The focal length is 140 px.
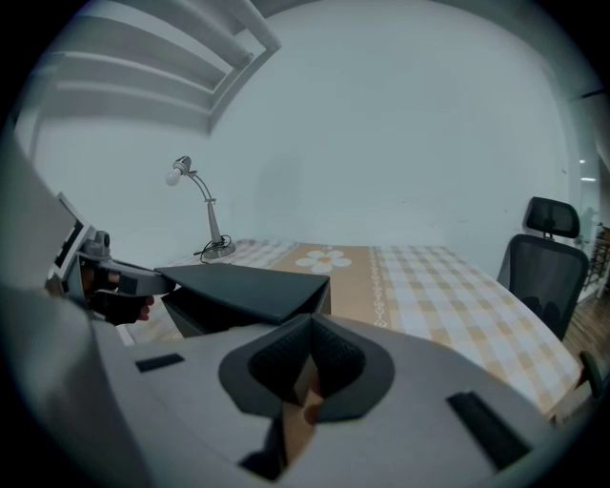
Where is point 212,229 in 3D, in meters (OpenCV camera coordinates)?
(-0.433, -0.059, 0.567)

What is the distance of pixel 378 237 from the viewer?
21.86 inches

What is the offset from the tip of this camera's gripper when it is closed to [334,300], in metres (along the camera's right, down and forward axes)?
(0.056, 0.062, 0.163)

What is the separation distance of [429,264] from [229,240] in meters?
0.829

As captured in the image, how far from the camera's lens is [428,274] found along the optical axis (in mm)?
306

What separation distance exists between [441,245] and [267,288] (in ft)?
2.267

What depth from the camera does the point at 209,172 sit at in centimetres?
73.3

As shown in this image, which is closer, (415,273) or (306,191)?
(415,273)

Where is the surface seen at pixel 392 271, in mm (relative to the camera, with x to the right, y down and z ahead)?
(226, 78, 354)

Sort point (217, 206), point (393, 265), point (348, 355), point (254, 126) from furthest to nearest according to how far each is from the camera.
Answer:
point (217, 206), point (254, 126), point (393, 265), point (348, 355)

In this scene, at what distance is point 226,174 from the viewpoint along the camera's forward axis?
0.706m

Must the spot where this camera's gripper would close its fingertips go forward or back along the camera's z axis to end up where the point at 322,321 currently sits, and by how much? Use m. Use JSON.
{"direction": "back", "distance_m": 0.020}

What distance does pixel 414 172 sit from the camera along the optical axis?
0.443m

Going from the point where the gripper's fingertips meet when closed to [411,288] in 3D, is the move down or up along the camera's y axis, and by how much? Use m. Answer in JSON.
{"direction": "down", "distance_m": 0.049}

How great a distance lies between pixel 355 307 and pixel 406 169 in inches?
20.98

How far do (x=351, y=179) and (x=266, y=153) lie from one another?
415mm

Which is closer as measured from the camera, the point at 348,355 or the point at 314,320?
the point at 348,355

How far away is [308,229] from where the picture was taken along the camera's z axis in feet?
2.111

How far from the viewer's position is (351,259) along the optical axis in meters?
0.451

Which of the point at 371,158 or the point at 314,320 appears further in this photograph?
the point at 371,158

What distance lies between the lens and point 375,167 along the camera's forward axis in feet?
1.598

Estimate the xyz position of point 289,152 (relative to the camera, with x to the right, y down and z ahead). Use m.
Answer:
(-0.088, -0.401, 0.571)

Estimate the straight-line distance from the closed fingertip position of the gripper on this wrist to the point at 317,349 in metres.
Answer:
0.032

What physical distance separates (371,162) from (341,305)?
518mm

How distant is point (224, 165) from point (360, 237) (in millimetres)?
827

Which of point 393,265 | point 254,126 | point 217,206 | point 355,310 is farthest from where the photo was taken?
point 217,206

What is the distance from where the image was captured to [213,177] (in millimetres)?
743
